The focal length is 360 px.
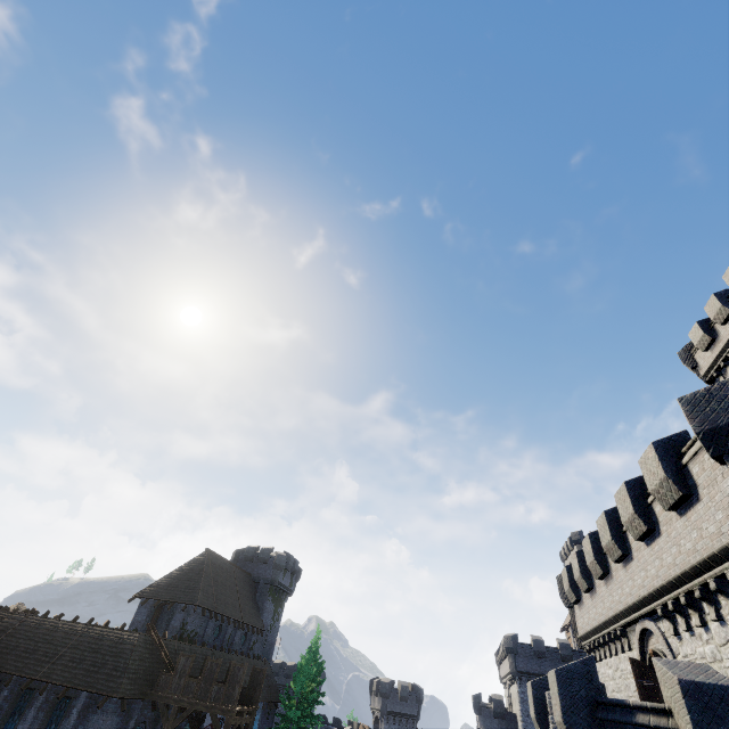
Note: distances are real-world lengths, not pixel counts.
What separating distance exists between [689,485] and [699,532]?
1300mm

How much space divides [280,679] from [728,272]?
81792mm

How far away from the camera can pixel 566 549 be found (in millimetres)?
60500

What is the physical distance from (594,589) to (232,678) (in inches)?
895

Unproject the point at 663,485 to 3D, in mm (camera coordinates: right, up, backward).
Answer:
(9568, -3882, -11664)

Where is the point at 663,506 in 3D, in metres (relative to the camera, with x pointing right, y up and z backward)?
(9.81, -4.65, -11.95)

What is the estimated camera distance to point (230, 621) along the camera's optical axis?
37.8 m

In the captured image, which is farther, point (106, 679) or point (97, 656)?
point (97, 656)

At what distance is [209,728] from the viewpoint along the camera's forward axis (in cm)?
2402

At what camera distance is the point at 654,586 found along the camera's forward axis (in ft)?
43.8

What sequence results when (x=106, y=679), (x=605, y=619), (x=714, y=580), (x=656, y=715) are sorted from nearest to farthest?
(x=656, y=715)
(x=714, y=580)
(x=605, y=619)
(x=106, y=679)

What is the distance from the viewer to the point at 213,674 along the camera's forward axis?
2389 centimetres

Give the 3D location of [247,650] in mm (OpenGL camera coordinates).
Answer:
(-13263, -32543, -41406)

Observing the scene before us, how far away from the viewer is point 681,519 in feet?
37.9

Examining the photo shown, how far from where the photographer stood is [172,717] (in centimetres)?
2284

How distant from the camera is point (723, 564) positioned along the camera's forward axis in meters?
9.96

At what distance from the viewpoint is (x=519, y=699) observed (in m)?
42.8

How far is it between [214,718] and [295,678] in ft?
75.1

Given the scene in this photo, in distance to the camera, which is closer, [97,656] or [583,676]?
[583,676]

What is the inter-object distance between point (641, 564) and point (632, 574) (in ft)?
3.89

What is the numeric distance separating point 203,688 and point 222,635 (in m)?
16.1

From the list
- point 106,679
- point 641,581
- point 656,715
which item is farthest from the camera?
point 106,679

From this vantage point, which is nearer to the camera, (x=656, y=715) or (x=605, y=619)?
(x=656, y=715)
